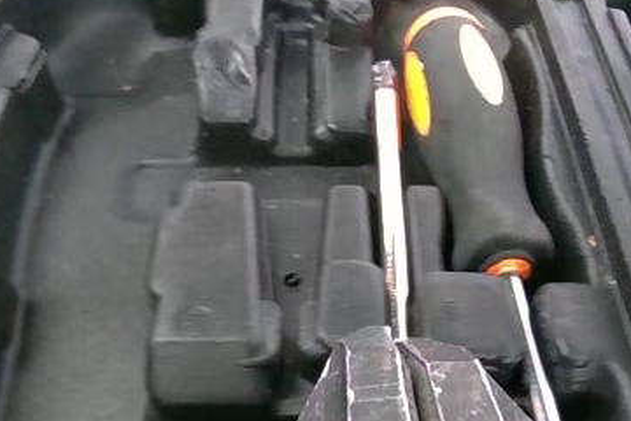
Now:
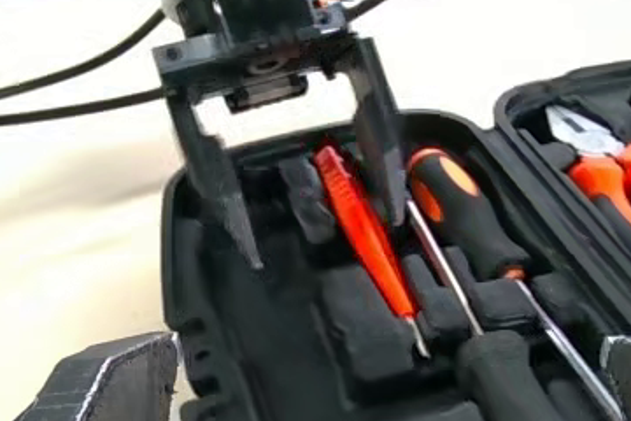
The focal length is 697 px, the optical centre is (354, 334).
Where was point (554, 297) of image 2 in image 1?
[568, 336]
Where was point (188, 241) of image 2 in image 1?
[2, 70]
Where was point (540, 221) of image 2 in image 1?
[591, 181]
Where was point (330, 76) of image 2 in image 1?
out of view
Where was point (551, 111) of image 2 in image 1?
out of view
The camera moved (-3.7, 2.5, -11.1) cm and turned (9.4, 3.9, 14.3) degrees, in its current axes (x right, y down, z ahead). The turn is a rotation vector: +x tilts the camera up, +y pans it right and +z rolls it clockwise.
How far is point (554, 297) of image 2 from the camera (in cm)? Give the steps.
In image 1: (568, 336)
Lens distortion: small
With the camera's turn undone = (568, 336) rotated by (-9.4, -3.9, -14.3) degrees = (527, 402)
Shift in y = 402 - 297 = 105 px
Pixels from centre = 402 - 334 = 68 px
Depth = (focal length × move down - pixels from centre × move ahead) / shift = (697 × 2.5 - 68 × (-11.1)) / 105 = (1742.5 - (-754.8)) / 105 = 2497.3 / 105 = 23.8 cm
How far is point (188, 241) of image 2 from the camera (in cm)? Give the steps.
In image 1: (2, 70)
Lens distortion: small
With the camera's turn undone = (2, 70) rotated by (-9.4, -3.9, -14.3) degrees = (-86, 285)
Shift in x = -86 - 188 = -274 px
Pixels from centre = -86 - 354 = -440 px
Depth = (focal length × move right - pixels from centre × move ahead) / shift = (697 × (-3.7) - (-440) × (-11.1)) / (-274) = (-2578.9 - 4884) / (-274) = -7462.9 / (-274) = 27.2 cm
